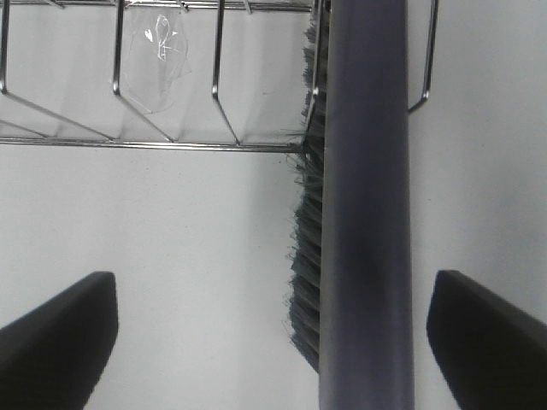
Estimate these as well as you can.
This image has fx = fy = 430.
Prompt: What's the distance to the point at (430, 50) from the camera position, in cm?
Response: Somewhere near 25.6 cm.

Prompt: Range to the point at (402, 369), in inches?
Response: Somewhere near 5.7 in.

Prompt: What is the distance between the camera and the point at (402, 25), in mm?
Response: Somewhere near 161 mm.

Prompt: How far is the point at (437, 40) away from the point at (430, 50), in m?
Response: 0.008 m or so.

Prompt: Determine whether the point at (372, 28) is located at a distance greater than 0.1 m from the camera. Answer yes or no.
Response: yes

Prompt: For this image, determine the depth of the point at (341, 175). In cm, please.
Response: That's 15.9 cm.

